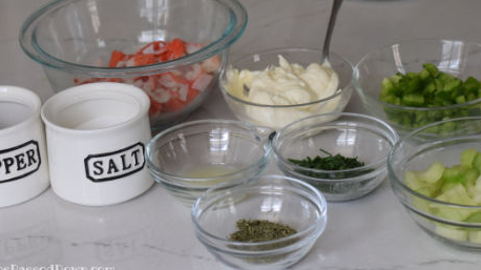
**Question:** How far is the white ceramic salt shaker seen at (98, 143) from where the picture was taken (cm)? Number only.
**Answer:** 79.5

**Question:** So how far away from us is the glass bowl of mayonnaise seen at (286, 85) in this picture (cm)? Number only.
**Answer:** 88.1

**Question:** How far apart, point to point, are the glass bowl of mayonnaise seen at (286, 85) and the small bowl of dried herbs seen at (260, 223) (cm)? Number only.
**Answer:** 13.8

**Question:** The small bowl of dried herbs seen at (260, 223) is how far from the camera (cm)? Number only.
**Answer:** 78.4

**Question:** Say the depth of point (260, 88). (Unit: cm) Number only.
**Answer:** 88.7

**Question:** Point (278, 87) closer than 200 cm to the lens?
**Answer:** yes

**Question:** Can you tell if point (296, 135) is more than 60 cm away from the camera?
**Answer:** yes

